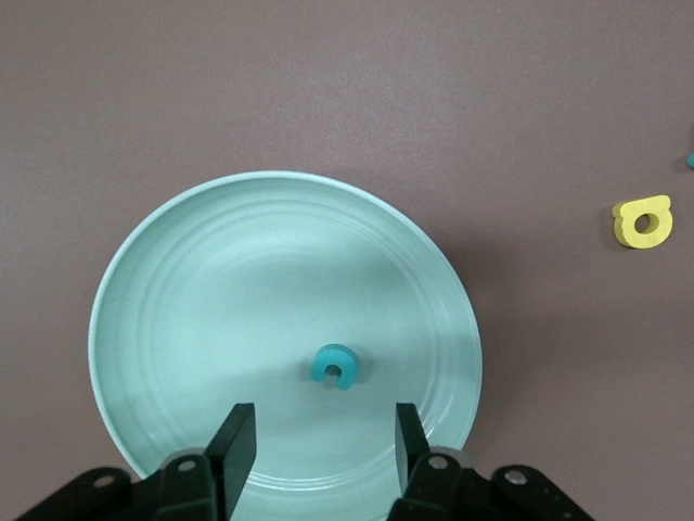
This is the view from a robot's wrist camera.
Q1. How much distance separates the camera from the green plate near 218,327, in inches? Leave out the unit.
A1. 9.0

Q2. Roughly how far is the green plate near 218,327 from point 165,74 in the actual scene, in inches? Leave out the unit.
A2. 5.3

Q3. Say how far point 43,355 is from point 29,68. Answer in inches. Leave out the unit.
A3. 6.2

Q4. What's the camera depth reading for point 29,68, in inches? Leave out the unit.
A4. 8.4

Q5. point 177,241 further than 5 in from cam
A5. yes

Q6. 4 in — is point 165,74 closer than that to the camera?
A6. no

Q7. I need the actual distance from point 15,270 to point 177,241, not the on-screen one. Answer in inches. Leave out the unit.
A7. 4.1

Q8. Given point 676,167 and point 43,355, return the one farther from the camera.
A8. point 43,355

